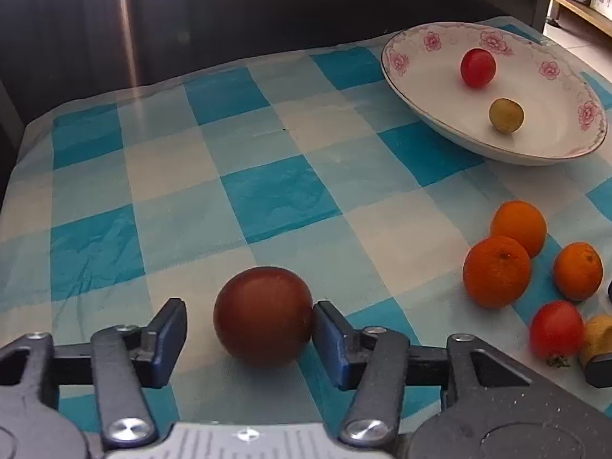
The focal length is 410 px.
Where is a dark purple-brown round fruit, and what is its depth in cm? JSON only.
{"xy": [263, 312], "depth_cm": 13.3}
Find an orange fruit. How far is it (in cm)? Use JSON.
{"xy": [496, 272], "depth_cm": 15.8}
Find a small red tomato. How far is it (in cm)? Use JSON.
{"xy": [478, 63], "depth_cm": 26.3}
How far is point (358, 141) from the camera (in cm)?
26.1
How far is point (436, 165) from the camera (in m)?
0.240
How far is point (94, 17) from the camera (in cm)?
26.8
